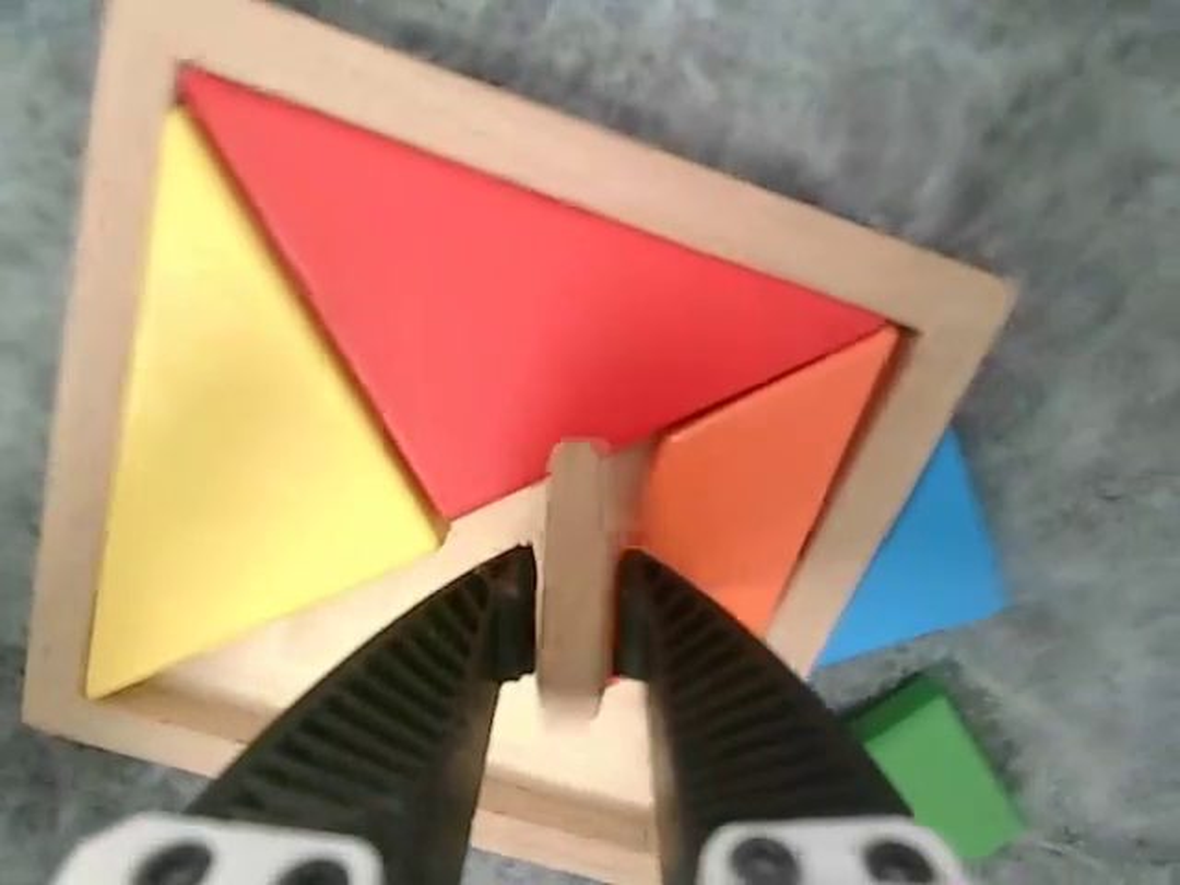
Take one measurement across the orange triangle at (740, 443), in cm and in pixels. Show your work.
Real size: about 2.3 cm
Edges: (691, 420), (833, 486)
Size in the image = sqrt((833 - 691)^2 + (486 - 420)^2) = 157 px
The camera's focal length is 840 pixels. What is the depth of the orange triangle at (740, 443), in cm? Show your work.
Depth = focal length * real size / size in the image = 840 * 2.3 / 157 = 12.3 cm
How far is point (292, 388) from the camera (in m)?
0.120
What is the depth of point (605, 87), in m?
0.112
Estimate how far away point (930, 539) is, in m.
0.126
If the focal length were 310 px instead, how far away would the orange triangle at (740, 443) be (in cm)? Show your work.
Depth = focal length * real size / size in the image = 310 * 2.3 / 157 = 4.5 cm
